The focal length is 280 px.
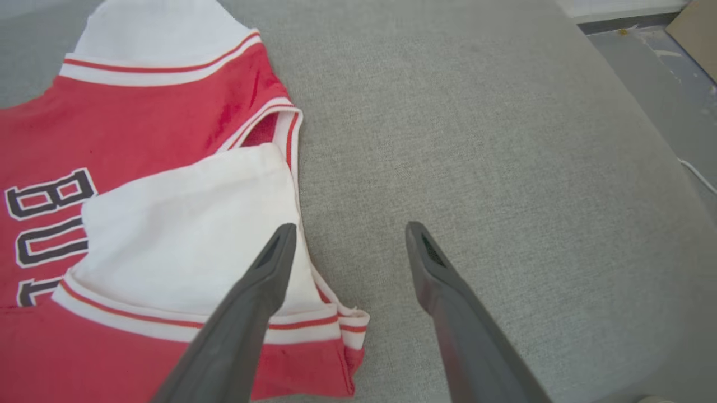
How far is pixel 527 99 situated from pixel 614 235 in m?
0.12

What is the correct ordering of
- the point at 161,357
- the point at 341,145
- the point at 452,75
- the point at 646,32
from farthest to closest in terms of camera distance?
the point at 646,32 → the point at 452,75 → the point at 341,145 → the point at 161,357

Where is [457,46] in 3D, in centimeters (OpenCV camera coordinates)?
(8.2, -14.7, 23.0)

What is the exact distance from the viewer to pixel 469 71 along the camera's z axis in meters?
0.22

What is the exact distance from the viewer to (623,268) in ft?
0.57

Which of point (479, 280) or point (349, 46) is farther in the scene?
point (349, 46)

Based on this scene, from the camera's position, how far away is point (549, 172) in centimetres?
19.2

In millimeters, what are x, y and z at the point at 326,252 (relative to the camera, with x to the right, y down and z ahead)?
(-21, 19, 172)

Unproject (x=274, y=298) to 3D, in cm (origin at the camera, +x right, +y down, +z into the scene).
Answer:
(-2.6, 2.4, 8.5)

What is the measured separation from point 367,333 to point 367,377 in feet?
0.08

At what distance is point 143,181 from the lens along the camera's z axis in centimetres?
16.7

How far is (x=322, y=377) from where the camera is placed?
0.14 meters

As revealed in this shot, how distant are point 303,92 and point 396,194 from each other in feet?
0.35

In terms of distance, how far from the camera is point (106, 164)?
0.608 ft

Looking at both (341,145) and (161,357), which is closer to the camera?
(161,357)

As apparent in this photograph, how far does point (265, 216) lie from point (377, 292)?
0.274 ft

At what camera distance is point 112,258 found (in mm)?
158

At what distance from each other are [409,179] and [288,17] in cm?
18.7

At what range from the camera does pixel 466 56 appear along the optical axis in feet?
0.74

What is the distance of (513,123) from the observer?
0.20 m

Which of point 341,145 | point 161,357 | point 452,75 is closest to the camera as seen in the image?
point 161,357

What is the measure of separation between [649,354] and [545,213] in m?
0.10
